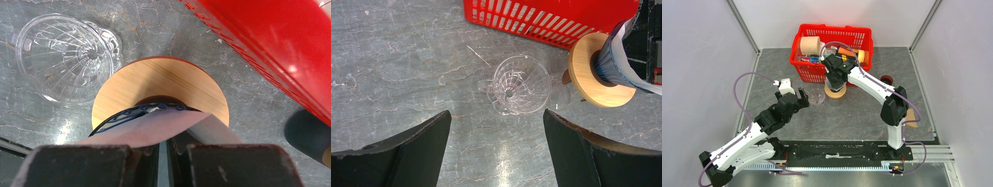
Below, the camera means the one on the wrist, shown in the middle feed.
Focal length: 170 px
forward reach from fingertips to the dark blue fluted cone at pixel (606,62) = 0.085 m
